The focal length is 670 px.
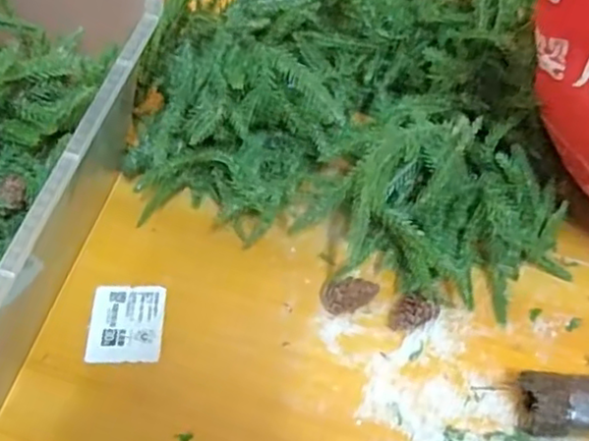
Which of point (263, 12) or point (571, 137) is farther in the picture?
point (263, 12)

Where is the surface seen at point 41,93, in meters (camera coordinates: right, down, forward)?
(-0.152, -0.075, 0.405)

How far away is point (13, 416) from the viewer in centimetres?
40.2

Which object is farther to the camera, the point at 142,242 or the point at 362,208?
the point at 142,242

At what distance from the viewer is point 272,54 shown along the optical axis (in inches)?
17.97

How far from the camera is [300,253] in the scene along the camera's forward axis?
47.9 cm

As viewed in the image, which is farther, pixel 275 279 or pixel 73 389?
pixel 275 279

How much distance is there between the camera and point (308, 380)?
41.9 centimetres

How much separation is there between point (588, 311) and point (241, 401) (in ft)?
0.788

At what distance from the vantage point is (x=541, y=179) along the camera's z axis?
18.57 inches

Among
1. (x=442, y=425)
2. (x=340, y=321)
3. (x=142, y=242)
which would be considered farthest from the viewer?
(x=142, y=242)

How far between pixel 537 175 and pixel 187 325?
257 mm

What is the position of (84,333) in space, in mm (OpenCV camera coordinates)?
(-141, 76, 437)

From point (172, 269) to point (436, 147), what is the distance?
0.643ft

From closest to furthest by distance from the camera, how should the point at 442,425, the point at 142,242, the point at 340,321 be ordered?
1. the point at 442,425
2. the point at 340,321
3. the point at 142,242

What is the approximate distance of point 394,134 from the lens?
44.1 cm

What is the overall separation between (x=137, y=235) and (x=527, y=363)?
283 millimetres

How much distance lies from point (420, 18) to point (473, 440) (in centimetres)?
30.6

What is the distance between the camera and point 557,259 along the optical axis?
48.0 centimetres

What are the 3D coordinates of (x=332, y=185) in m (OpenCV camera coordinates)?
(0.027, -0.024, 0.502)

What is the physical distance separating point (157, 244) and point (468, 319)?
22.4 centimetres

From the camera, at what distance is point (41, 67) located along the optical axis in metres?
0.407

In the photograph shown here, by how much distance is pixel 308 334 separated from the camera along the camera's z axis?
0.437 metres
